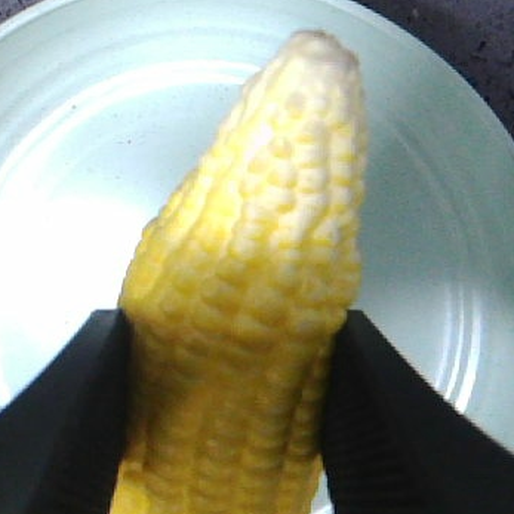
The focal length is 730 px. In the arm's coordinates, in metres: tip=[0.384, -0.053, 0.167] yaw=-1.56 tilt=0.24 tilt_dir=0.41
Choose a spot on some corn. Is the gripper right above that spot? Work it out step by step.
Corn: pixel (242, 285)
Where the gripper would land: (230, 365)
Error right in the picture ≈ 0.002 m
Error up in the picture ≈ 0.016 m
Picture right, in the arm's axes = (cos(yaw), sin(yaw)) = (cos(-1.56), sin(-1.56)) = (0.011, -1.000)
Picture up, in the arm's axes = (-sin(yaw), cos(yaw)) = (1.000, 0.011)
Move = error right · picture right + error up · picture up = 0.002 · (0.011, -1.000) + 0.016 · (1.000, 0.011) = (0.016, -0.002) m
New position = tip + move = (0.384, -0.053) + (0.016, -0.002) = (0.400, -0.055) m
Length of the move = √(0.016² + (-0.002)²) = 0.016 m
Lined up (within 0.02 m)? 0.016 < 0.02, so yes
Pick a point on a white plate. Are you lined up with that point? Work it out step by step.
White plate: pixel (21, 178)
Where the gripper would land: (230, 365)
Error right in the picture ≈ -0.072 m
Error up in the picture ≈ 0.015 m
Picture right, in the arm's axes = (cos(yaw), sin(yaw)) = (cos(-1.56), sin(-1.56)) = (0.011, -1.000)
Picture up, in the arm's axes = (-sin(yaw), cos(yaw)) = (1.000, 0.011)
Move = error right · picture right + error up · picture up = -0.072 · (0.011, -1.000) + 0.015 · (1.000, 0.011) = (0.014, 0.072) m
New position = tip + move = (0.384, -0.053) + (0.014, 0.072) = (0.398, 0.019) m
Length of the move = √(0.014² + 0.072²) = 0.073 m
Lined up (within 0.02 m)? 0.073 ≥ 0.02, so no
